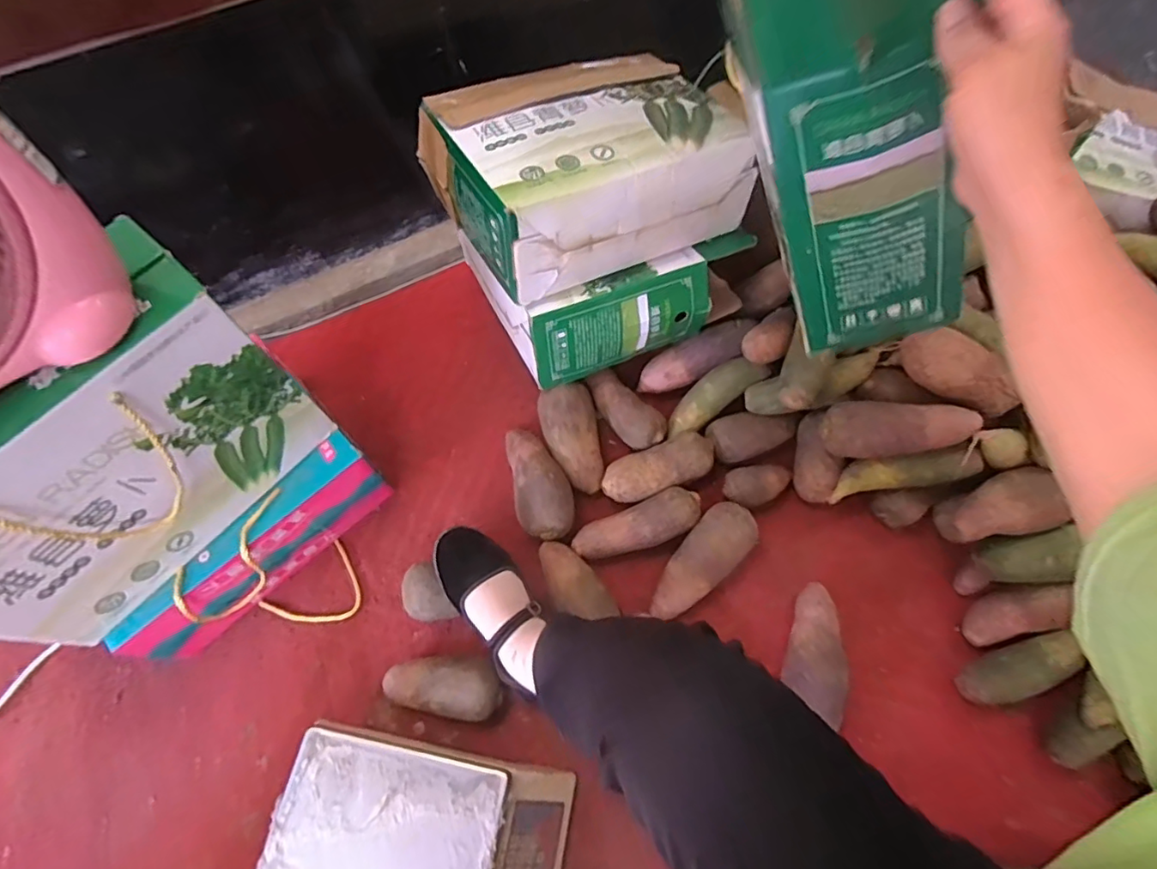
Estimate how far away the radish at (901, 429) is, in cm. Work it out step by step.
Endpoints: (819, 428), (982, 427)
Real size ≈ 20.5 cm
Apparent size = sqrt((982 - 819)^2 + (428 - 427)^2) = 163 px
Focal length ≈ 560 px
Depth = focal length * real size / apparent size = 560 * 20.5 / 163 = 70.4 cm
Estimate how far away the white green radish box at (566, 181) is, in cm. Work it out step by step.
Endpoints: (456, 222), (740, 116)
Real size ≈ 39.3 cm
Apparent size = sqrt((740 - 456)^2 + (222 - 116)^2) = 303 px
Depth = focal length * real size / apparent size = 560 * 39.3 / 303 = 72.6 cm
